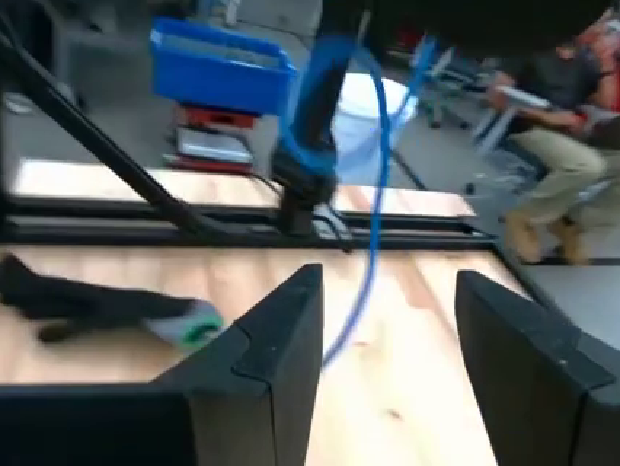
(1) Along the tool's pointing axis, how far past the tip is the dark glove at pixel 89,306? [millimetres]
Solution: 300 mm ahead.
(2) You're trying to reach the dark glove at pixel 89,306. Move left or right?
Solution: It's left for the dark glove at pixel 89,306.
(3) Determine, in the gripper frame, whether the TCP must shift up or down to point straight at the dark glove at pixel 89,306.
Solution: Move down.
